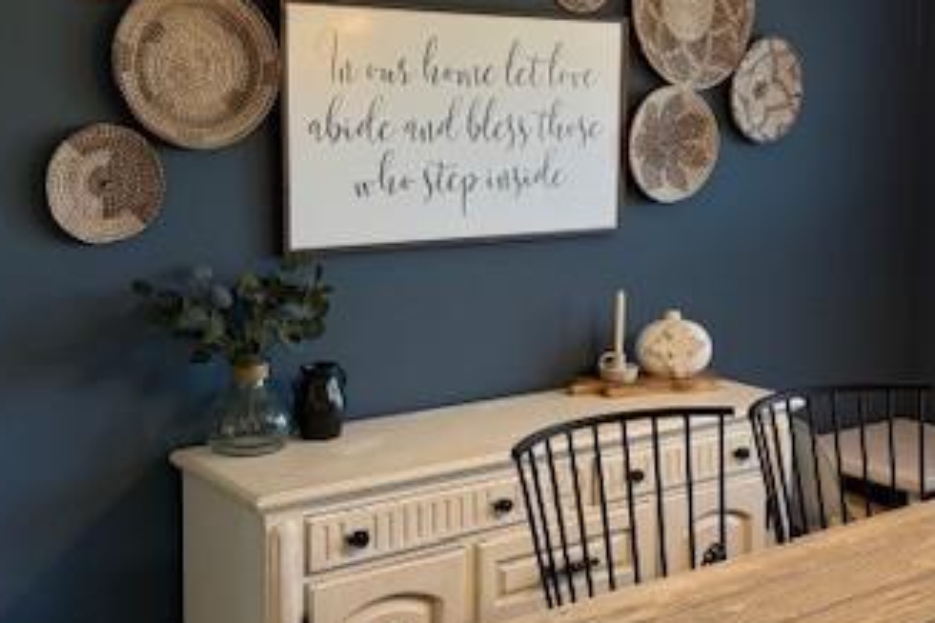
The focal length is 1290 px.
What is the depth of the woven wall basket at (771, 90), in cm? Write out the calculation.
Edge pixels: (767, 35), (767, 144)
Physical size ≈ 32.1 cm
Size in pixels = 144 - 35 = 109 px
Distance from the camera = focal length * physical size / size in pixels = 1290 * 32.1 / 109 = 379.9 cm
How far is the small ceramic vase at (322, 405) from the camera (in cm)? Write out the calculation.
Edge pixels: (319, 360), (319, 441)
Physical size ≈ 18.0 cm
Size in pixels = 441 - 360 = 81 px
Distance from the camera = focal length * physical size / size in pixels = 1290 * 18.0 / 81 = 286.7 cm
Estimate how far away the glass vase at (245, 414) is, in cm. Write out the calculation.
Edge pixels: (251, 360), (250, 456)
Physical size ≈ 20.6 cm
Size in pixels = sqrt((251 - 250)^2 + (456 - 360)^2) = 96 px
Distance from the camera = focal length * physical size / size in pixels = 1290 * 20.6 / 96 = 276.8 cm
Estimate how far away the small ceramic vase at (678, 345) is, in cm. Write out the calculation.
Edge pixels: (634, 345), (713, 345)
Physical size ≈ 21.1 cm
Size in pixels = 713 - 634 = 79 px
Distance from the camera = focal length * physical size / size in pixels = 1290 * 21.1 / 79 = 344.5 cm
